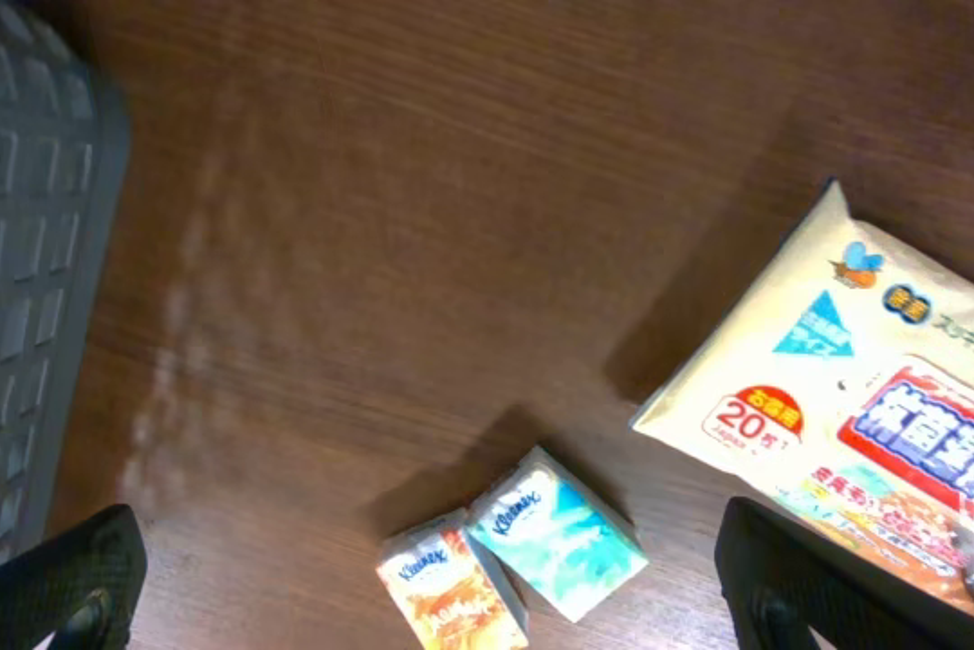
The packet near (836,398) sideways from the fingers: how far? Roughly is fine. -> 7 inches to the right
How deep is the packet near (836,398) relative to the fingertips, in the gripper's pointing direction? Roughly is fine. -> 6 inches
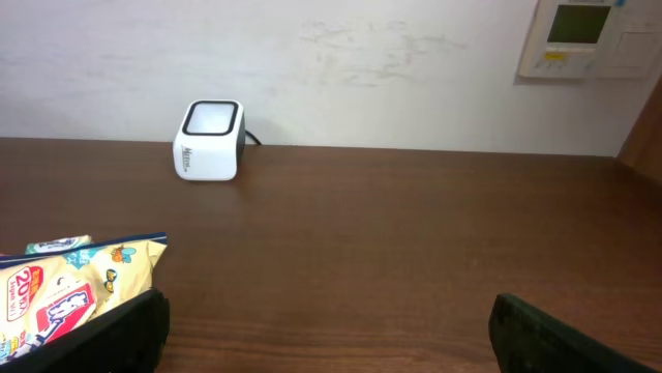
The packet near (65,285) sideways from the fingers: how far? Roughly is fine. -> 8 inches to the left
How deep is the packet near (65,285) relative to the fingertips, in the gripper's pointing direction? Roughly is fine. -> 5 inches
